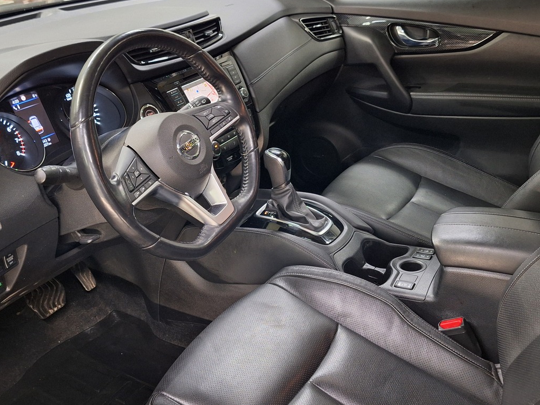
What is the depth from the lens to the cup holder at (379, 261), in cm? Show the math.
Edge pixels: (343, 269), (408, 249)
Real size across the view ≈ 14.7 cm
Size in pixels = √((408 - 343)² + (269 - 249)²) = 68 px
Focal length ≈ 560 px
Depth = focal length · real size / size in pixels = 560 · 14.7 / 68 = 121.1 cm
